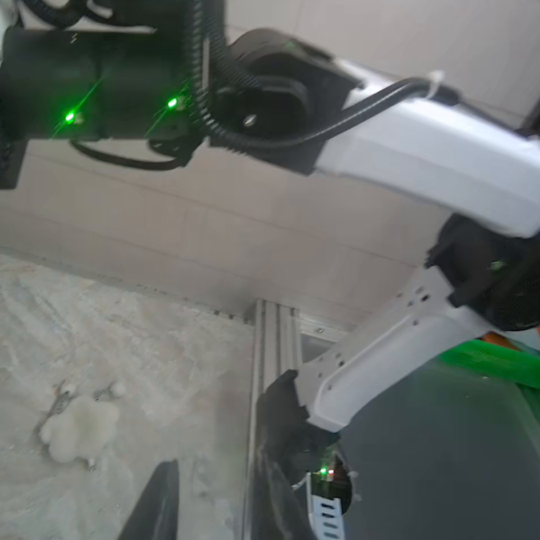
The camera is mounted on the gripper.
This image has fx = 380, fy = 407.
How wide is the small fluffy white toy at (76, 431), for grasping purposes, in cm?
7 centimetres
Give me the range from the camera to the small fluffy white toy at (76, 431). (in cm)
48 centimetres
